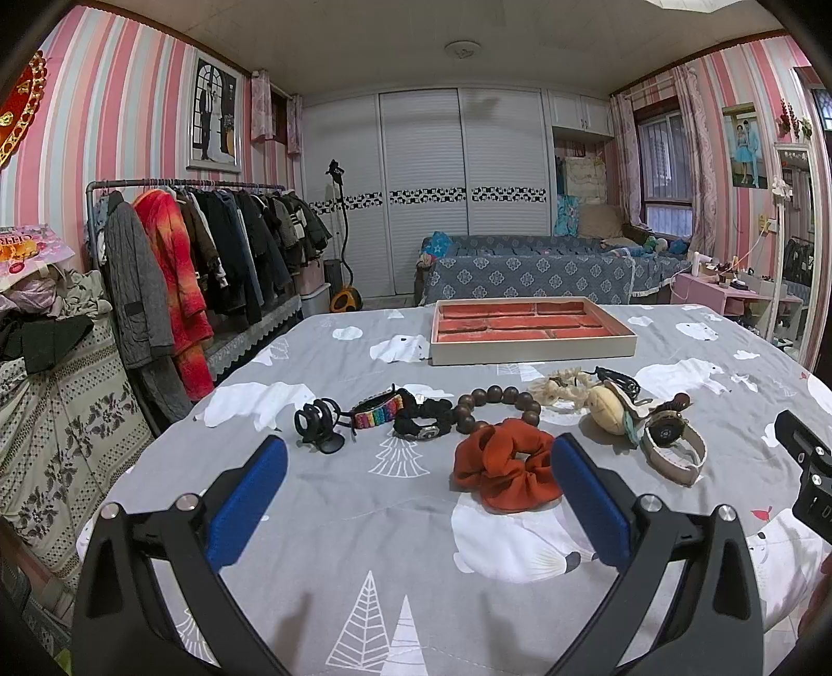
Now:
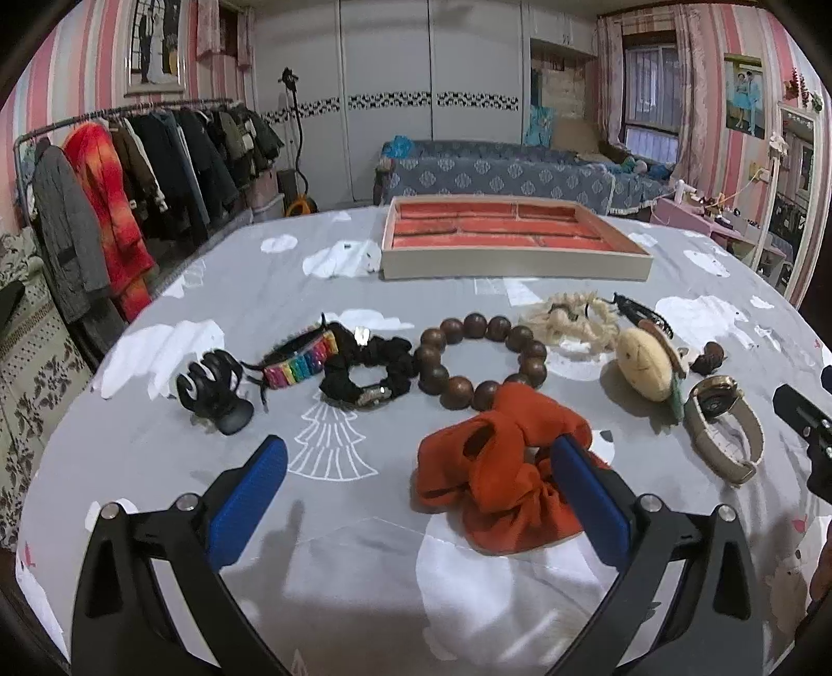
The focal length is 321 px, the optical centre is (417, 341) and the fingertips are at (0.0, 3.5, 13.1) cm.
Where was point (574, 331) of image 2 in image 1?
[561, 394]
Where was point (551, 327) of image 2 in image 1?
[546, 393]
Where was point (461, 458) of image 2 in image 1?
[478, 450]
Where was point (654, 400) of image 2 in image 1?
[616, 433]
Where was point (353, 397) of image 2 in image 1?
[415, 431]
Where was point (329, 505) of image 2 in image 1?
[398, 489]
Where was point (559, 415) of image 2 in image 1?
[537, 434]
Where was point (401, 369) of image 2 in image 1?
[445, 418]
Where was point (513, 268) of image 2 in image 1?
[527, 355]
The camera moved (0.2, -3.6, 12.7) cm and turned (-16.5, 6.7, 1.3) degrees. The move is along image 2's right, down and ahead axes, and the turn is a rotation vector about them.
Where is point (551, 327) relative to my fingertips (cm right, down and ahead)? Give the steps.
In image 1: (546, 393)
Lens distortion: too large to triangulate
Depth by eye ≈ 24.0 cm
Right of the camera ≈ 10.7 cm
Down from the camera ≈ -1.1 cm
Offset = (right, down, depth) - fingertips = (10.7, -1.1, 24.0) - (0.0, 3.5, 13.1) = (10.7, -4.6, 10.9) cm
Between the fingers? no
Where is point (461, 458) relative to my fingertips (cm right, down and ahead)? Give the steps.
In image 1: (478, 450)
Lens distortion: small
Without the rotation = (478, 450) rotated by (16.5, -6.7, -1.3) degrees = (439, 352)
Shift in y = 352 - 458 = -106 px
Pixels from centre = 352 - 341 = 11 px
Depth = (focal length × move down - pixels from centre × move ahead) / shift = (321 × (-3.6) - 11 × 12.7) / (-106) = (-1155.6 - 139.7) / (-106) = -1295.3 / (-106) = 12.2 cm
Right of the camera ≈ 1.8 cm
Down from the camera ≈ 4.8 cm
Offset = (right, down, depth) - fingertips = (1.8, 4.8, 12.2) - (0.0, 3.5, 13.1) = (1.8, 1.3, -0.9) cm
Between the fingers? maybe
